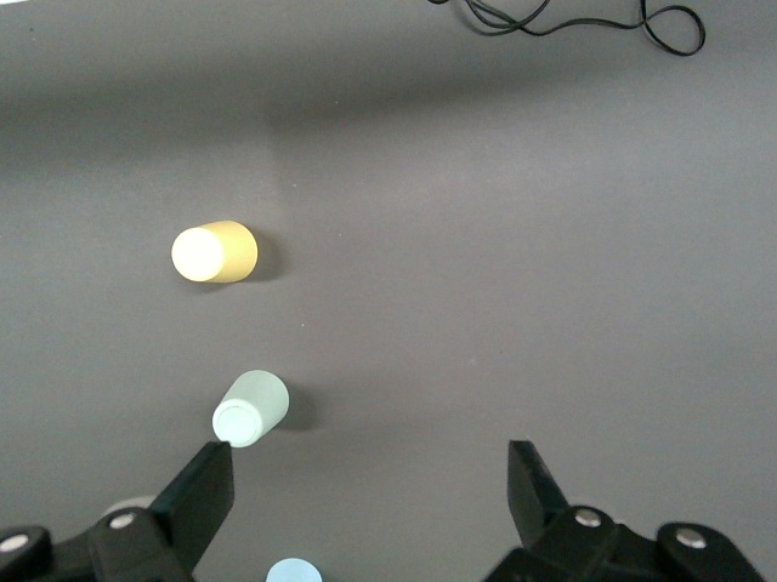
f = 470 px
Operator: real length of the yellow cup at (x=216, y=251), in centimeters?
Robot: 10.1 centimetres
